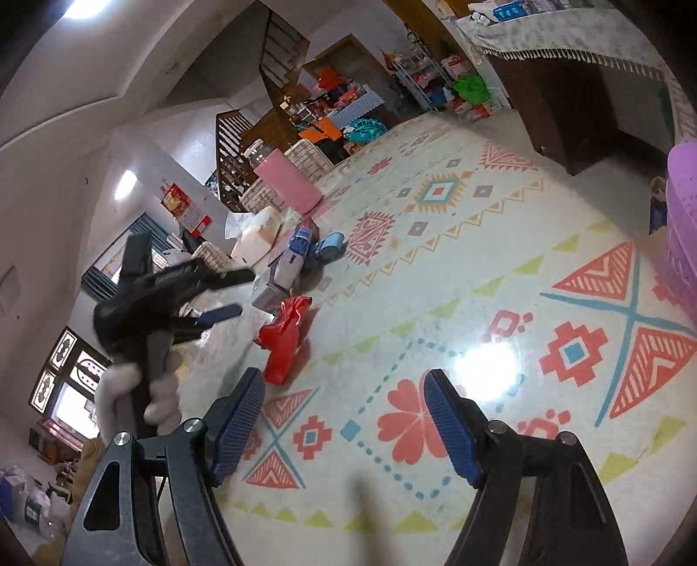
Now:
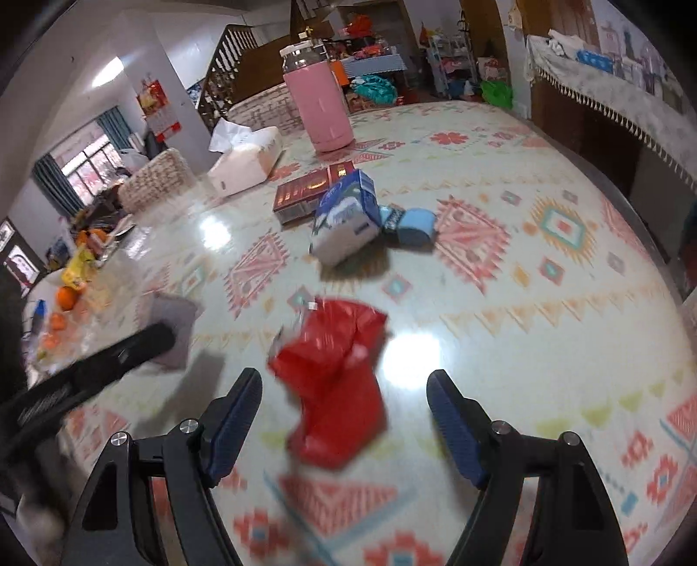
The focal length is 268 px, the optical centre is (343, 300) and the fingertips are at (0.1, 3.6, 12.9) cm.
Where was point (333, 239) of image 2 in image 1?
[280, 272]
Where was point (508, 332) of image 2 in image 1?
[378, 281]
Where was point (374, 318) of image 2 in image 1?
[301, 302]
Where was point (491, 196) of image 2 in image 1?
[391, 199]
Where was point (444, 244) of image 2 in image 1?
[353, 247]
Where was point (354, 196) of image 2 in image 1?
[291, 242]
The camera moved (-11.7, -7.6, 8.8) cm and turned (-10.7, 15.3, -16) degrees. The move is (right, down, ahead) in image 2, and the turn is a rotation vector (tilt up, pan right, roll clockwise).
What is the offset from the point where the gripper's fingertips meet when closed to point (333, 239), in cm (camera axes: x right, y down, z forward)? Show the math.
Same point in image 1: (280, 272)
Lens distortion: small
Corrected for the turn = (280, 272) rotated by (10.7, -15.3, 16) degrees = (213, 184)
Parallax in x = 213 − 333 = -120 px
Pixels from centre = 213 − 343 = -130 px
Depth = (focal length × move right − pixels from centre × move ahead) ÷ parallax = (268 × (-11.7) − (-130) × 8.8) ÷ (-120) = (-3135.6 − (-1144)) ÷ (-120) = -1991.6 ÷ (-120) = 16.6 cm
Right of the camera = (x − centre x) × depth ÷ focal length = (333 − 343) × 16.6 ÷ 268 = -0.6 cm
Down from the camera = (y − centre y) × depth ÷ focal length = (239 − 300) × 16.6 ÷ 268 = -3.8 cm
From the fingertips = (right, down, depth) − fingertips = (-0.6, -3.8, 16.6) − (0.1, 3.6, 12.9) = (-0.7, -7.4, 3.7) cm
Between the fingers? no
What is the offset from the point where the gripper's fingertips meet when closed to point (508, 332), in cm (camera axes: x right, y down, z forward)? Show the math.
Same point in image 1: (378, 281)
Lens distortion: too large to triangulate
Depth by eye ≈ 13.3 cm
Right of the camera ≈ 9.5 cm
Down from the camera ≈ 1.8 cm
From the fingertips = (right, down, depth) − fingertips = (9.5, 1.8, 13.3) − (0.1, 3.6, 12.9) = (9.4, -1.8, 0.4) cm
Between the fingers? no
